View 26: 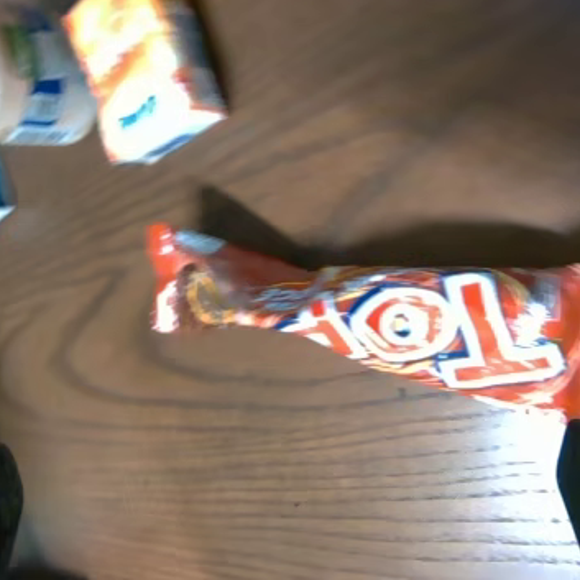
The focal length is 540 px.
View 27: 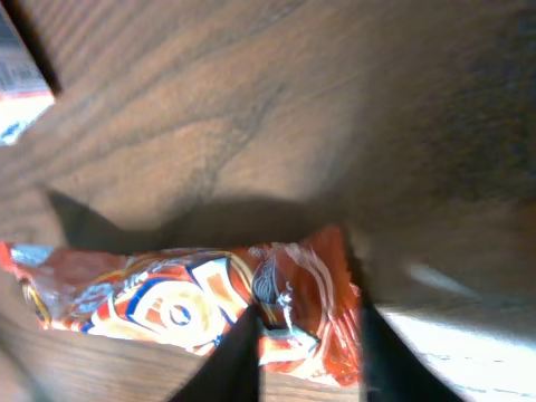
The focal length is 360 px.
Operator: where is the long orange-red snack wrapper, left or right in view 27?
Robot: left
